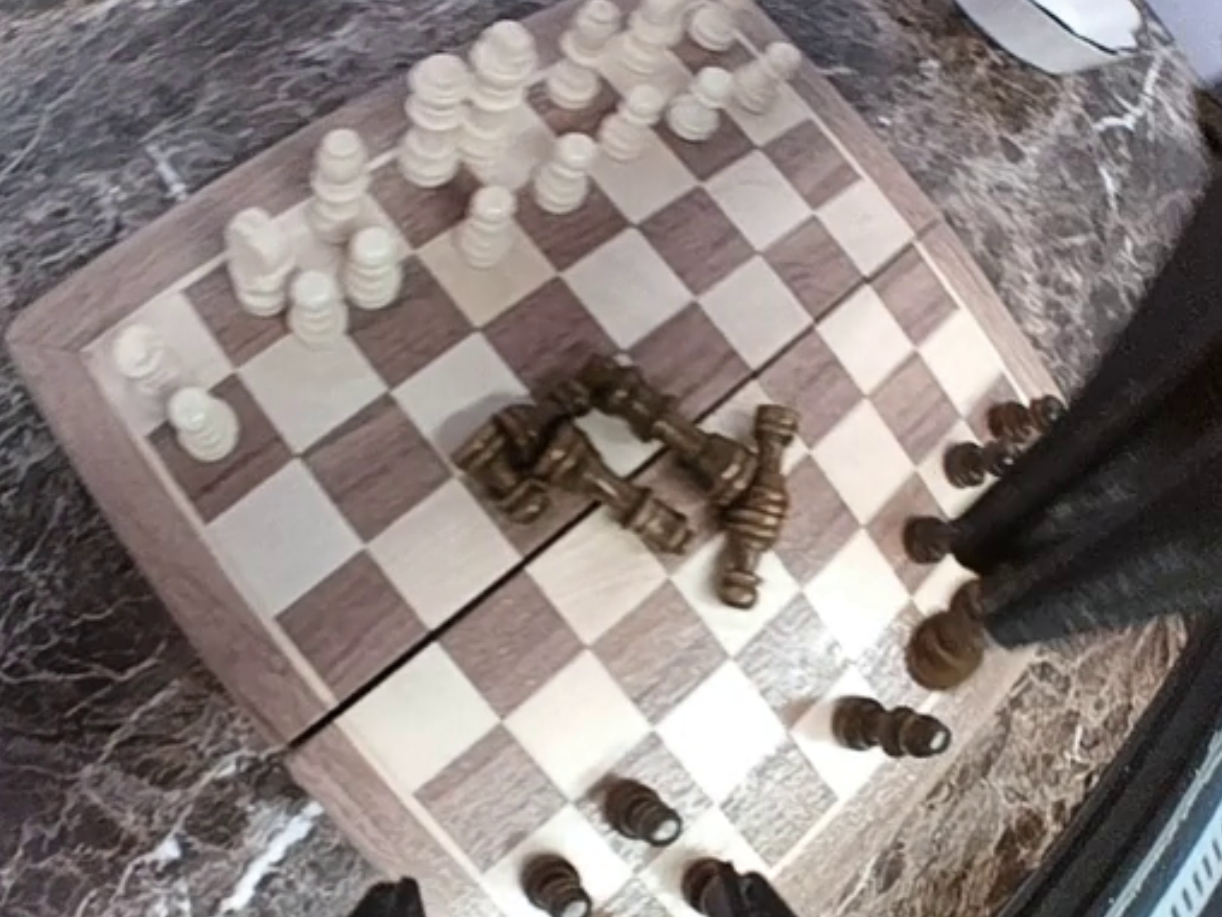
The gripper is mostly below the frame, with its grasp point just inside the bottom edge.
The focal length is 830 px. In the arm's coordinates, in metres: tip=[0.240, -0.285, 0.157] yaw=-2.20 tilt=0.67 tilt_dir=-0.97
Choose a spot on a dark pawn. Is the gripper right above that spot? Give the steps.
Dark pawn: at (552, 884)
Spot straight below the gripper: (449, 777)
Offset right in the picture ≈ 0.024 m
Offset up in the picture ≈ -0.027 m
Picture right, in the arm's axes = (cos(yaw), sin(yaw)) = (cos(-2.20), sin(-2.20)) = (-0.589, -0.808)
Picture up, in the arm's axes = (-sin(yaw), cos(yaw)) = (0.808, -0.589)
Move = offset right × picture right + offset up × picture up = 0.024 × (-0.589, -0.808) + (-0.027) × (0.808, -0.589) = (-0.036, -0.003) m
Goal = tip + move = (0.240, -0.285) + (-0.036, -0.003) = (0.204, -0.288) m
Length of the move = √((-0.036)² + (-0.003)²) = 0.036 m
Lined up (within 0.02 m)? 0.036 ≥ 0.02, so no
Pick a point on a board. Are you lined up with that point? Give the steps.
Board: at (482, 665)
Spot straight below the gripper: (449, 777)
Offset right in the picture ≈ 0.009 m
Offset up in the picture ≈ 0.030 m
Picture right, in the arm's axes = (cos(yaw), sin(yaw)) = (cos(-2.20), sin(-2.20)) = (-0.589, -0.808)
Picture up, in the arm's axes = (-sin(yaw), cos(yaw)) = (0.808, -0.589)
Move = offset right × picture right + offset up × picture up = 0.009 × (-0.589, -0.808) + 0.030 × (0.808, -0.589) = (0.019, -0.025) m
Goal = tip + move = (0.240, -0.285) + (0.019, -0.025) = (0.259, -0.310) m
Length of the move = √(0.019² + (-0.025)²) = 0.031 m
Lined up (within 0.02 m)? 0.031 ≥ 0.02, so no
